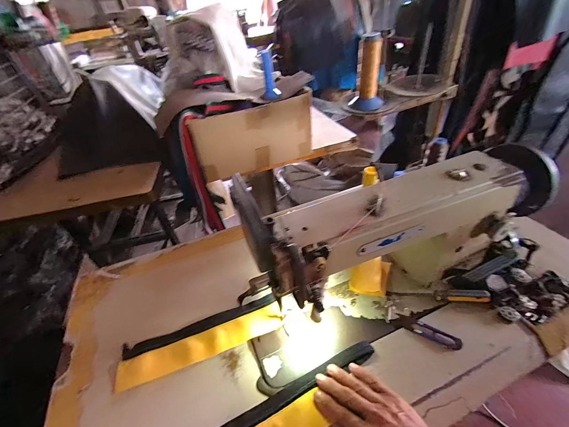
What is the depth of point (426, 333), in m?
0.431
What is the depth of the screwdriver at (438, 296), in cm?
47.3
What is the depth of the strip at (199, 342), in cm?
46.0
